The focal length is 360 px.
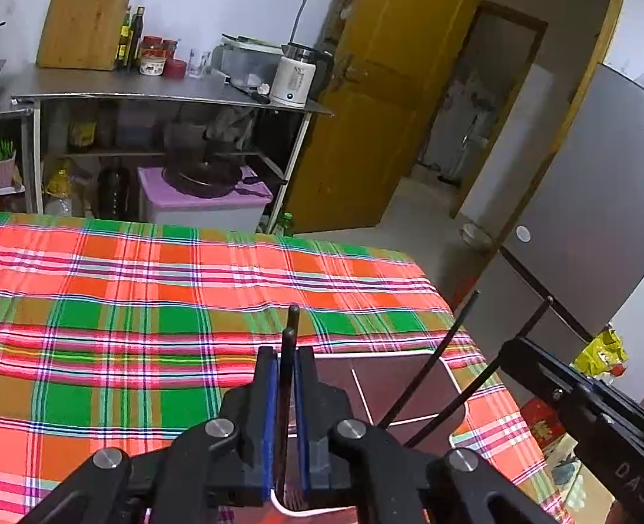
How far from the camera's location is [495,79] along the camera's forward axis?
292.4 centimetres

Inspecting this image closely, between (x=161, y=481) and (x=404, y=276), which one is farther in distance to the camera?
(x=404, y=276)

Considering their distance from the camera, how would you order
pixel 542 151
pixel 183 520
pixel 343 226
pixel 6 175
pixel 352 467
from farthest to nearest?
pixel 542 151 → pixel 343 226 → pixel 6 175 → pixel 352 467 → pixel 183 520

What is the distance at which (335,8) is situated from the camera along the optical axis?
1498 mm

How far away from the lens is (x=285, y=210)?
1751 millimetres

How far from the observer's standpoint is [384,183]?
2.122 meters

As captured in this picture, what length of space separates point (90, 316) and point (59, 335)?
4.3 centimetres

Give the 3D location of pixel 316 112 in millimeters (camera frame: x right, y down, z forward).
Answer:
(-14, -586, 1343)

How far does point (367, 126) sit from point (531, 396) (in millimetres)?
1422

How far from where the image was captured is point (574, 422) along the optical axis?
107 millimetres

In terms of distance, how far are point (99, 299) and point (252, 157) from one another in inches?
56.28

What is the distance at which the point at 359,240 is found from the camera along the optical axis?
214.2cm

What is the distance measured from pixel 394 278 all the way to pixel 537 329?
80.8 centimetres

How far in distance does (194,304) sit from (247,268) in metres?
0.112

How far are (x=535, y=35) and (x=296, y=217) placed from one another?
8.604 feet

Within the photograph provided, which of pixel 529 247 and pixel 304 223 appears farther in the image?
pixel 304 223

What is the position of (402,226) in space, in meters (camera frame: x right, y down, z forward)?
(0.583, -0.256, 2.550)

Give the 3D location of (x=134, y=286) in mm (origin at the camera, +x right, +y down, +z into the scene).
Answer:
(-221, 30, 388)

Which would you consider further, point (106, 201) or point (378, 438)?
point (106, 201)

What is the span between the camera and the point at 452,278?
2228mm

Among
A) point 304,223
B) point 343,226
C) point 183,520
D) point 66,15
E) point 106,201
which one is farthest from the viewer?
point 343,226

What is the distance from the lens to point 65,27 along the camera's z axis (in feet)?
2.855

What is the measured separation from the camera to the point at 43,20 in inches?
32.10
